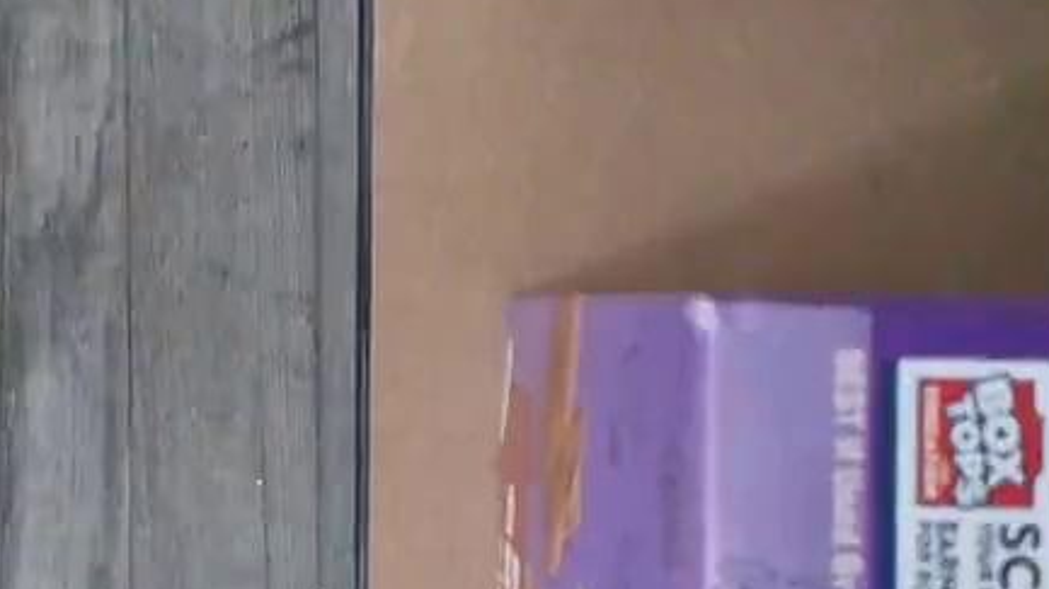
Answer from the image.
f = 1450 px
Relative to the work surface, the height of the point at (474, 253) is 0 mm.
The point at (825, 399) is 203 mm above the work surface.
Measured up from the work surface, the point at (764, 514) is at 203 mm.
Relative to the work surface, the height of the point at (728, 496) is 202 mm.
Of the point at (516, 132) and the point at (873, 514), the point at (873, 514) is higher.
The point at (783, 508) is 203 mm above the work surface.
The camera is 310 mm above the work surface.
